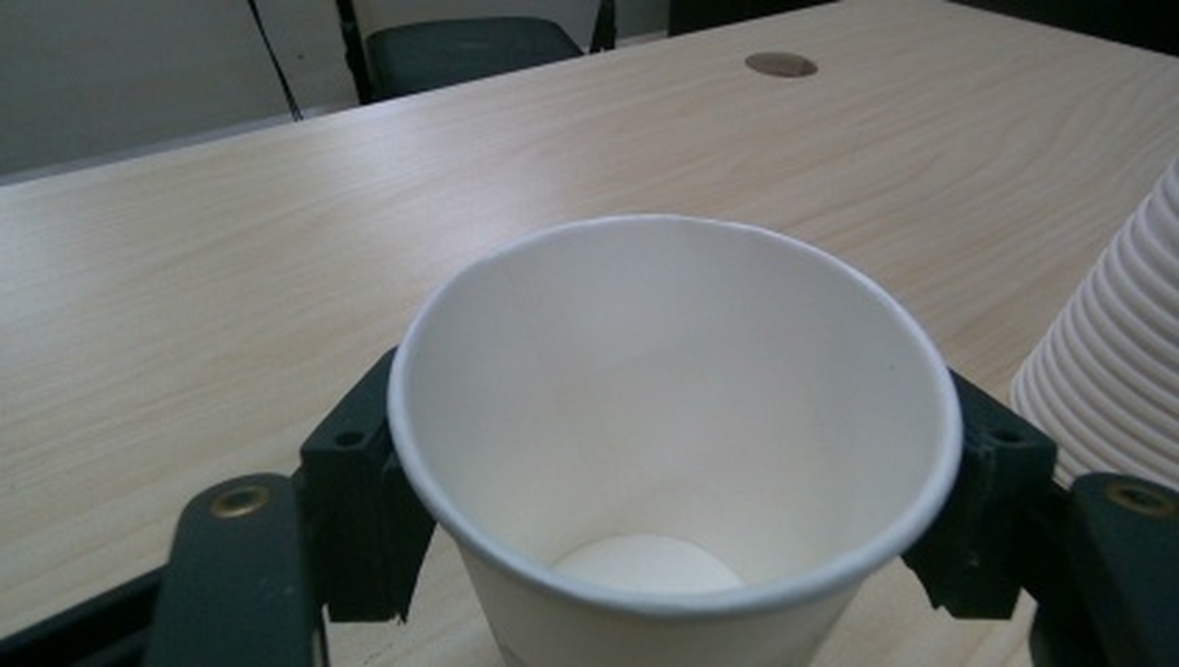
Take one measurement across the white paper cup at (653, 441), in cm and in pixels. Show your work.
Real span ≈ 6.0 cm
Opposite edges: (396, 441), (957, 441)
Apparent span = 957 - 396 = 561 px
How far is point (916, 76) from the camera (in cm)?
39.7
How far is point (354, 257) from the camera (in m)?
0.242
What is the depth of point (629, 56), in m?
0.415
